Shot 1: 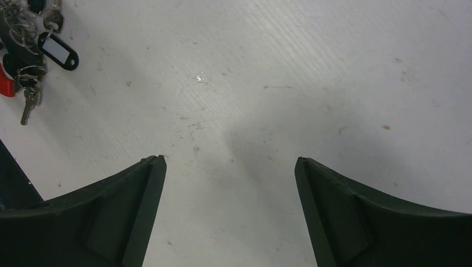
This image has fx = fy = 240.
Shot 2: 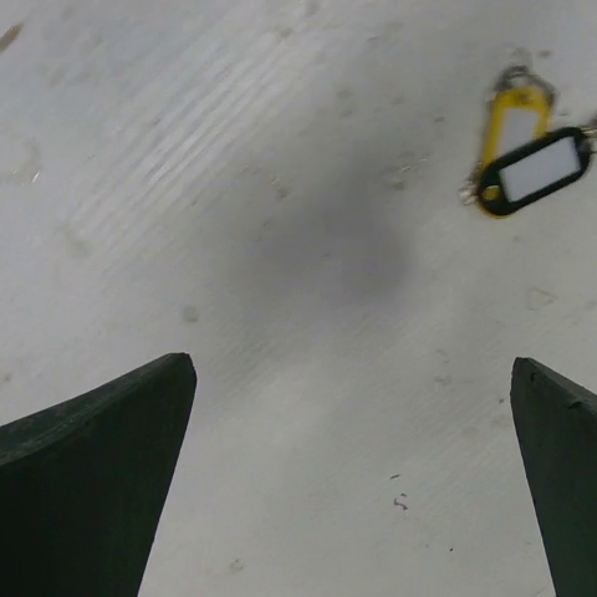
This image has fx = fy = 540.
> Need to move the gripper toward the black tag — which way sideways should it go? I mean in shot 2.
right
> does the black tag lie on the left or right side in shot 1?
left
